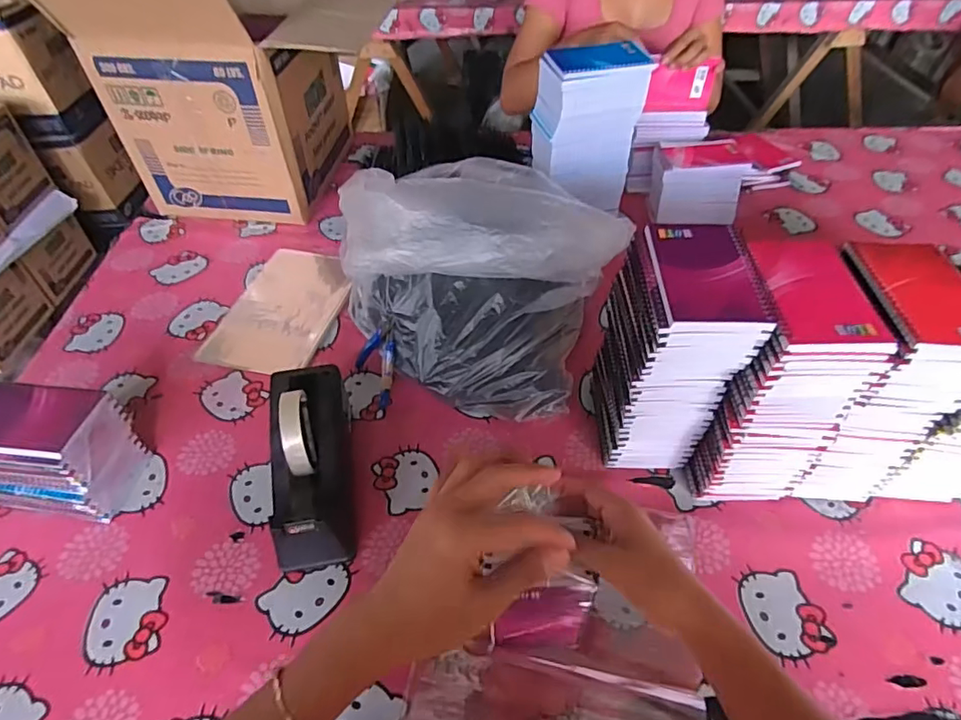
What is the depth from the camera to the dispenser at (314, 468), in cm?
58.1
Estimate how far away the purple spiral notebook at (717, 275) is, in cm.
46.8
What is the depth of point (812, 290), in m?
0.451
